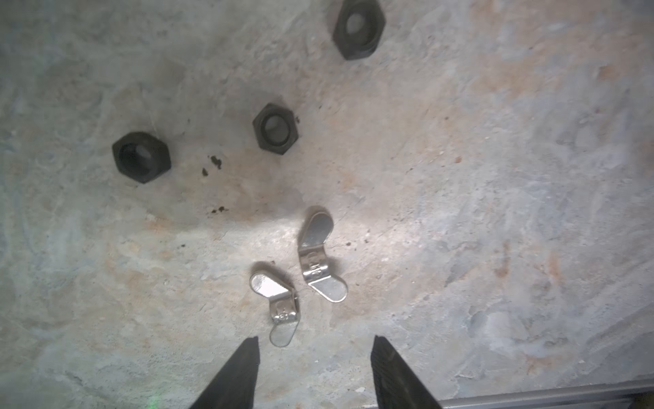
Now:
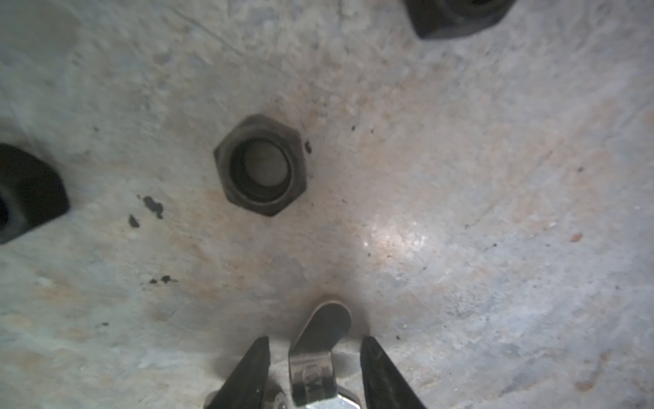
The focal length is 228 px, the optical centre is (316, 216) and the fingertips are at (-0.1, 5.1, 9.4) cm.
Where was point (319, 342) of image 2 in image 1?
[316, 239]
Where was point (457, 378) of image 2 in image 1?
[412, 272]
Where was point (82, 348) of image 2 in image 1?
[167, 265]
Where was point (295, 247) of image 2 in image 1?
[295, 181]
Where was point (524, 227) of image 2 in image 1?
[425, 156]
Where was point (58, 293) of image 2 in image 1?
[157, 224]
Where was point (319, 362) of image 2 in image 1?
[317, 253]
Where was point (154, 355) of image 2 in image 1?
[212, 268]
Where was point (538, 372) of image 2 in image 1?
[465, 263]
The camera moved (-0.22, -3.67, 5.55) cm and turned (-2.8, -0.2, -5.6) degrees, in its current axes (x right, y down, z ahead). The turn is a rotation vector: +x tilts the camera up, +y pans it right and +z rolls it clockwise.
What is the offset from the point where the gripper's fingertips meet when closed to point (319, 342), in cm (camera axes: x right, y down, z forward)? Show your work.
Match in image 1: (316, 239)
Lens distortion: small
With the camera's turn undone = (316, 239) rotated by (2.8, 0.2, 5.6) degrees = (315, 228)
Parallax in y = 228 - 342 = -114 px
Pixels from centre = 228 - 216 = 12 px
Depth = (focal length * move down - pixels from centre * move ahead) / parallax = (228 * (-3.67) - 12 * 5.55) / (-114) = (-836.76 - 66.6) / (-114) = -903.36 / (-114) = 7.9 cm
Right of the camera: about 0.1 cm
Down from the camera: about 4.1 cm
From the fingertips = (right, down, depth) - fingertips = (0.1, 4.1, 7.9) - (-0.1, 5.1, 9.4) = (0.2, -1.0, -1.5) cm
Would the fingertips close on that exact spot? maybe
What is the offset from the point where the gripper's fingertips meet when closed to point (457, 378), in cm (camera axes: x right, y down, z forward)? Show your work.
Match in image 1: (412, 272)
Lens distortion: small
With the camera's turn undone = (412, 272) rotated by (2.8, 0.2, 5.6) degrees = (406, 269)
Parallax in y = 269 - 378 = -109 px
Pixels from centre = 269 - 216 = 53 px
Depth = (focal length * move down - pixels from centre * move ahead) / parallax = (228 * (-3.67) - 53 * 5.55) / (-109) = (-836.76 - 294.15) / (-109) = -1130.91 / (-109) = 10.4 cm
Right of the camera: about 6.5 cm
Down from the camera: about 6.9 cm
From the fingertips = (right, down, depth) - fingertips = (6.5, 6.9, 10.4) - (-0.1, 5.1, 9.4) = (6.6, 1.8, 1.0) cm
Would the fingertips close on that exact spot? no
